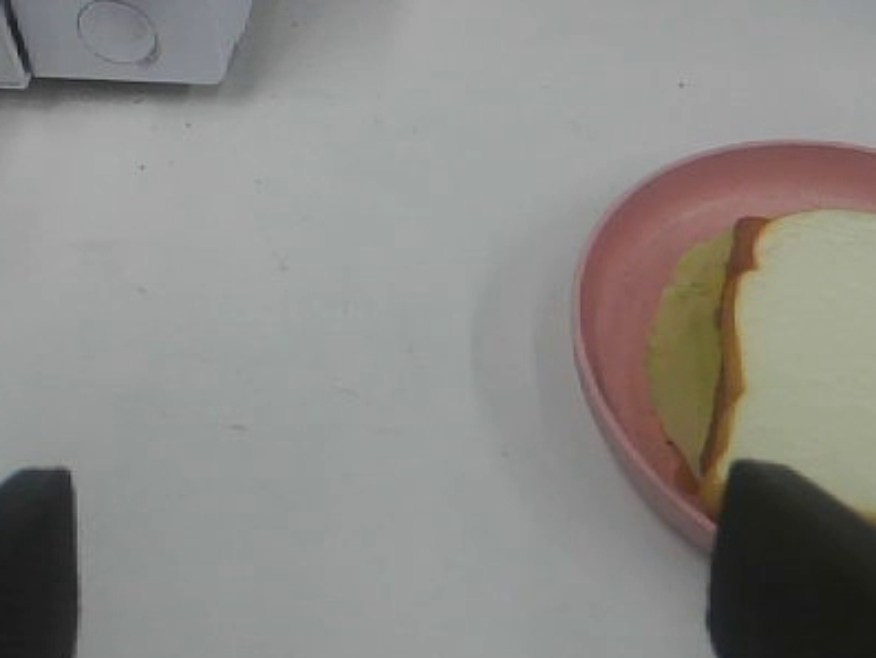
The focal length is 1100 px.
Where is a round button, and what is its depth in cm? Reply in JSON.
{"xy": [118, 34], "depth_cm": 50.6}
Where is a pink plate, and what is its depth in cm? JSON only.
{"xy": [687, 202], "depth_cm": 46.9}
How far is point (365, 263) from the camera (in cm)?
47.1
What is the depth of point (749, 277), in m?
0.399
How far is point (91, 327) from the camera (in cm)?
45.0
